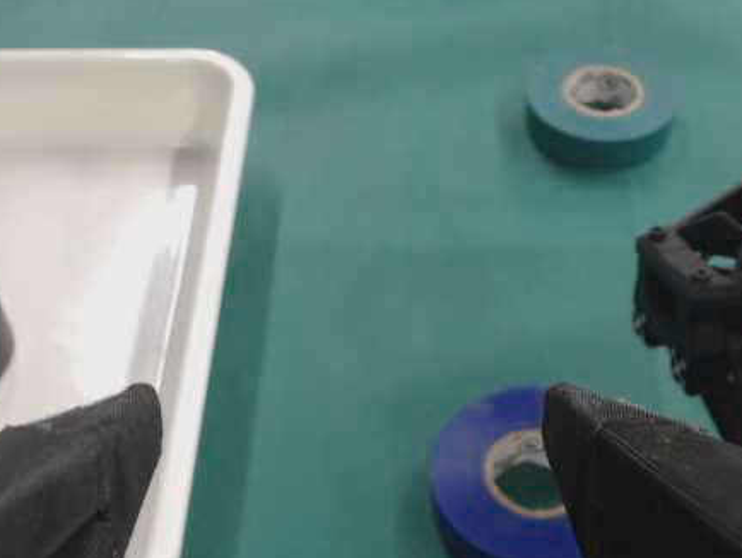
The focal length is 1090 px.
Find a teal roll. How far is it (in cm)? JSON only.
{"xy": [599, 103], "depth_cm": 52.4}
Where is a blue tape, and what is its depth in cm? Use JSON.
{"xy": [518, 552], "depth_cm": 36.7}
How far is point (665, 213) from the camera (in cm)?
49.0
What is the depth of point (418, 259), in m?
0.479
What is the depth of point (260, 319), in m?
0.461
